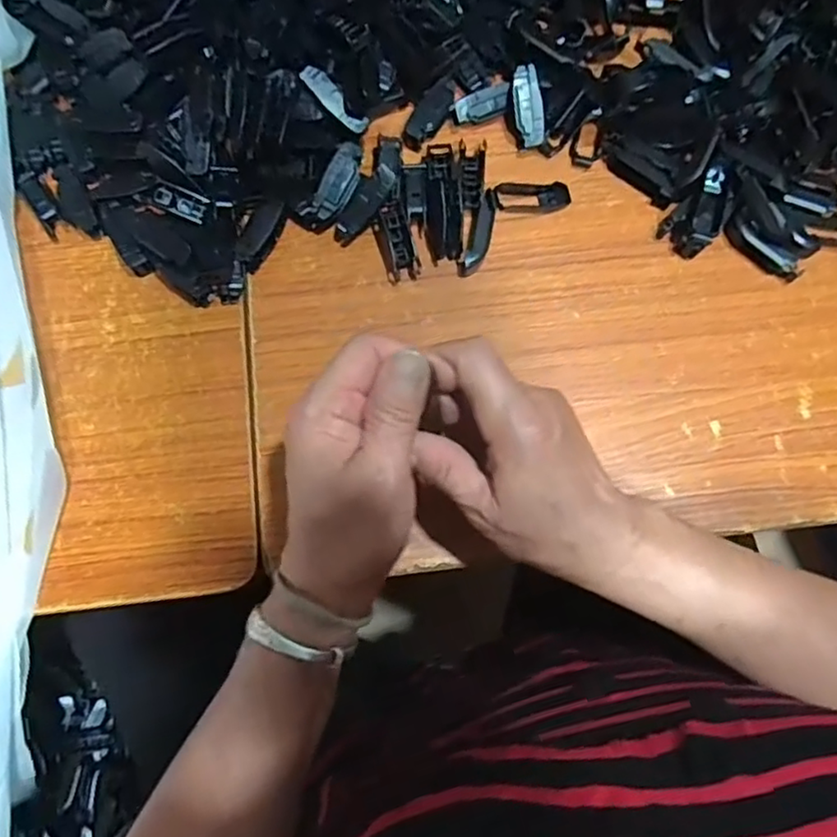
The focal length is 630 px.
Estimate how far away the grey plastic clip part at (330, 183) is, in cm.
39.6
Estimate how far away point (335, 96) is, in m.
0.39
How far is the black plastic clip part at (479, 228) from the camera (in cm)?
40.7
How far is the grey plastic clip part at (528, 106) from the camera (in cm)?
41.1
